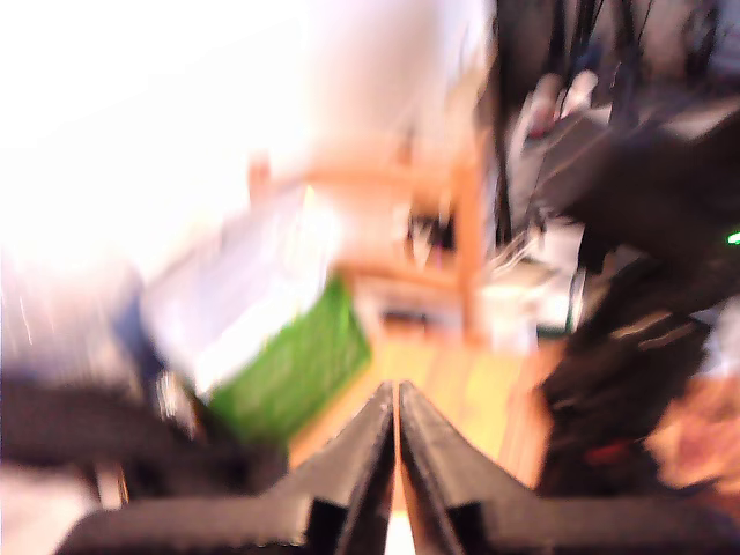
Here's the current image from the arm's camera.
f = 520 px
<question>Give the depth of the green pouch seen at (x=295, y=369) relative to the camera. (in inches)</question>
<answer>About 19.5 inches</answer>
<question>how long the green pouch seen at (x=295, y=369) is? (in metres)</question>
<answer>About 0.169 metres</answer>
